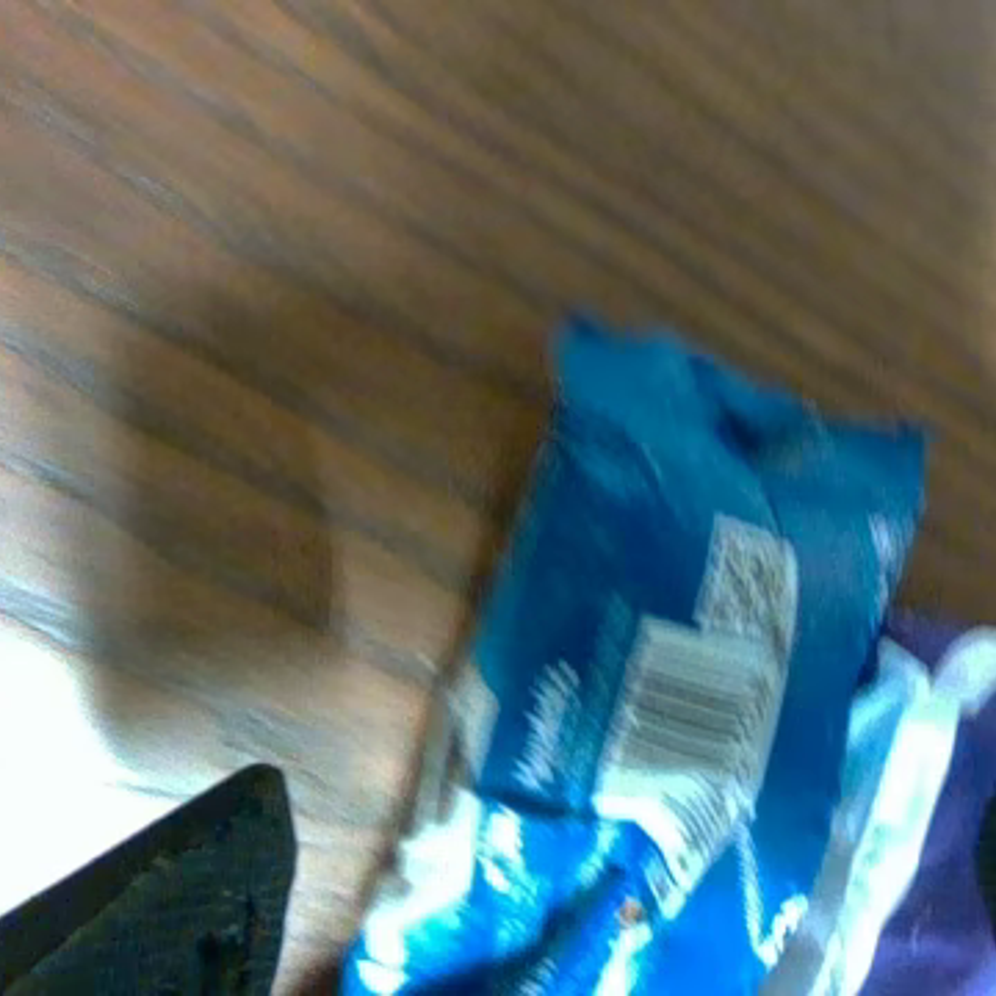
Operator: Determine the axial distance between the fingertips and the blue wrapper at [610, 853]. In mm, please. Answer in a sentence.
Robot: The along-axis distance from the fingertips to the blue wrapper at [610, 853] works out to 6mm.
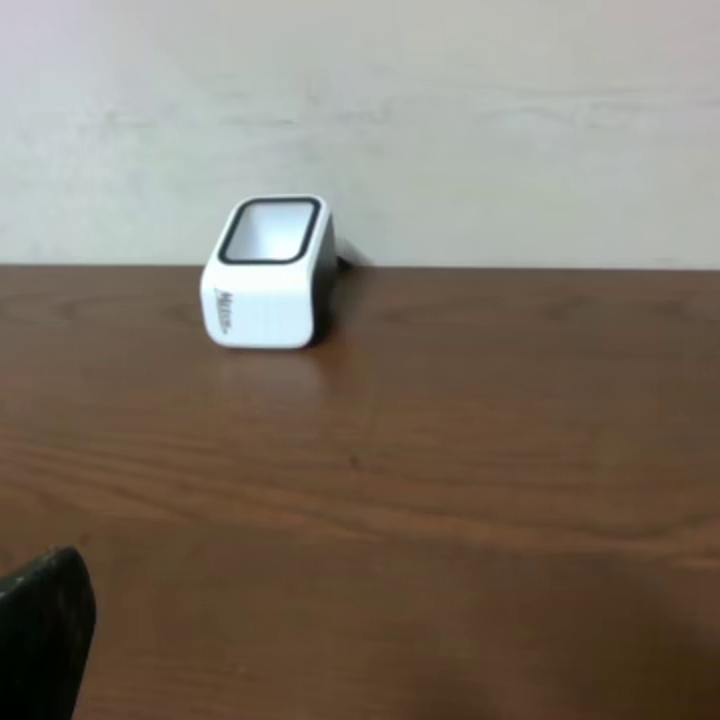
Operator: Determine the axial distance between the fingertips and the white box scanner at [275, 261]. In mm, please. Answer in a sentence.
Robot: The along-axis distance from the fingertips to the white box scanner at [275, 261] works out to 394mm.
